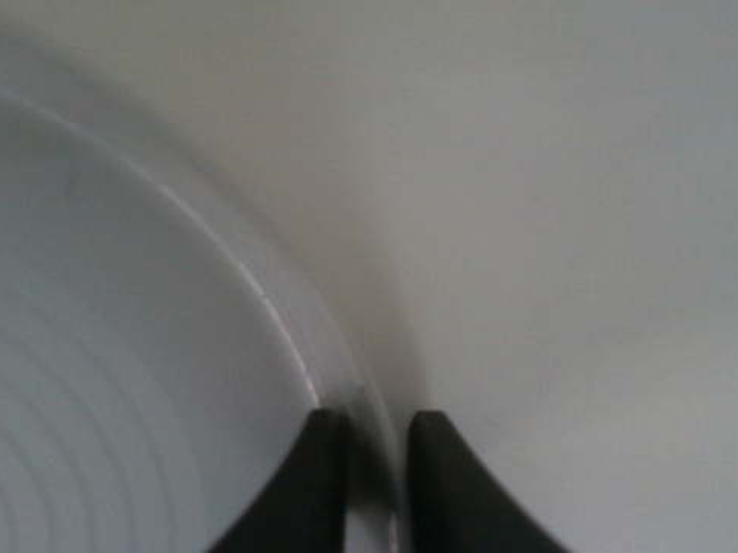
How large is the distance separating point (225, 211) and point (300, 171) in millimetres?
13

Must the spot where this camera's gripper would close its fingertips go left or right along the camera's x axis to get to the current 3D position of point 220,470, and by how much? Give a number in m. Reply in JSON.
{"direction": "left", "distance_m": 0.025}

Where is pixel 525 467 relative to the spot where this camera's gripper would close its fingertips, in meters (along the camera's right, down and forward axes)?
(0.026, 0.000, 0.001)

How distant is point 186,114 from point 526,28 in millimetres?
52

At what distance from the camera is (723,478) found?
12.1cm

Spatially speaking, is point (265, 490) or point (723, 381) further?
point (723, 381)

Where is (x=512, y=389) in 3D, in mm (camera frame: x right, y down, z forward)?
(24, 19, 117)

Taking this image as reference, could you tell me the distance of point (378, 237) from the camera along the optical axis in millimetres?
109

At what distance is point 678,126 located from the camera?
0.109m

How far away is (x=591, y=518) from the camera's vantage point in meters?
0.122

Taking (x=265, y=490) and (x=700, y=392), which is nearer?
(x=265, y=490)

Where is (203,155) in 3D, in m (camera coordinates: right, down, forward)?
(-0.025, -0.019, 0.106)

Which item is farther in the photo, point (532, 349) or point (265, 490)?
point (532, 349)

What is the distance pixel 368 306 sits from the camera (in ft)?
0.367

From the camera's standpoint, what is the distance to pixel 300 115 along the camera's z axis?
105mm

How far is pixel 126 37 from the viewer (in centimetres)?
10.1

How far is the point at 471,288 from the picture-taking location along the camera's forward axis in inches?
4.43

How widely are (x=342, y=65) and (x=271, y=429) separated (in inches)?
2.32

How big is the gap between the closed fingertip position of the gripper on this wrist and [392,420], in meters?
0.010

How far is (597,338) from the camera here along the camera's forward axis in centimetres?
11.6

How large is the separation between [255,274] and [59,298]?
0.103 feet

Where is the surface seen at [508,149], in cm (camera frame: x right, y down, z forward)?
(2.1, -2.0, 10.9)

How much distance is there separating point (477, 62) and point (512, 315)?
0.040 metres

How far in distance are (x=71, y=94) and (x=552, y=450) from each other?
9.6 cm
